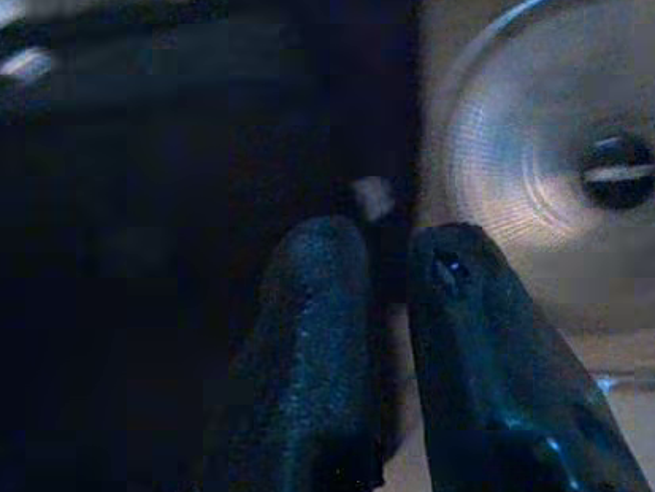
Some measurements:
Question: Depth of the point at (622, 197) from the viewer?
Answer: about 79.3 centimeters

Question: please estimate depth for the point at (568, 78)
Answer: about 76.8 centimeters

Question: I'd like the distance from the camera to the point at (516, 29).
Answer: about 75.3 centimeters

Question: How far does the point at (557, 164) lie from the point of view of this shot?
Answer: about 80.9 centimeters

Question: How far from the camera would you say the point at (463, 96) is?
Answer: about 81.1 centimeters

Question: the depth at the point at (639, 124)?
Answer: about 77.1 centimeters

